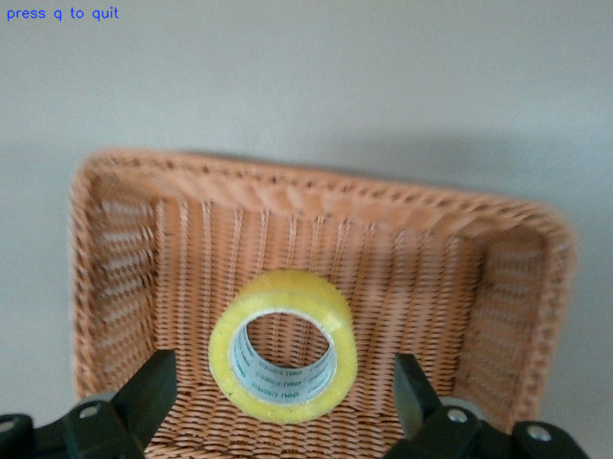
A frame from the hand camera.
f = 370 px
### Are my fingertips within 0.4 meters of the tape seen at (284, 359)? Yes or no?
Yes.

